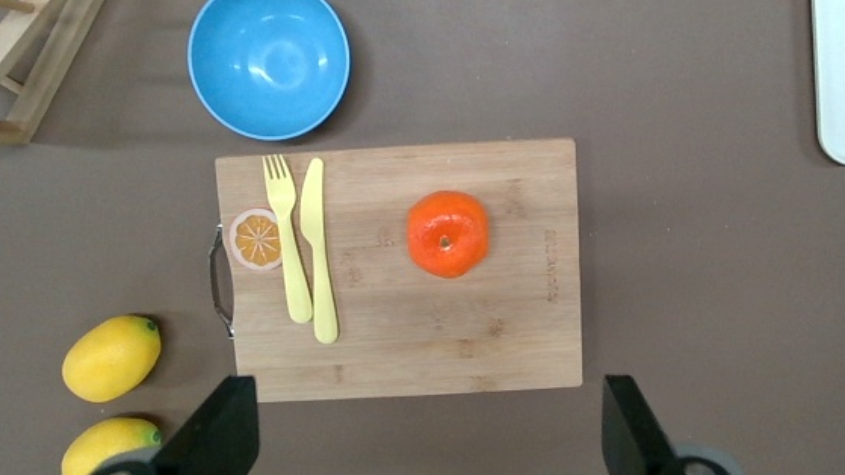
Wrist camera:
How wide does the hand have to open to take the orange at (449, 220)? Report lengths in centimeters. about 7 cm
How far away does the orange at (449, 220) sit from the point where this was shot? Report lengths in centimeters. about 49 cm
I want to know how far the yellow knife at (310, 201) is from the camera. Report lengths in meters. about 0.54 m
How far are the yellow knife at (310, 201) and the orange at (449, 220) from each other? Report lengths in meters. about 0.14 m
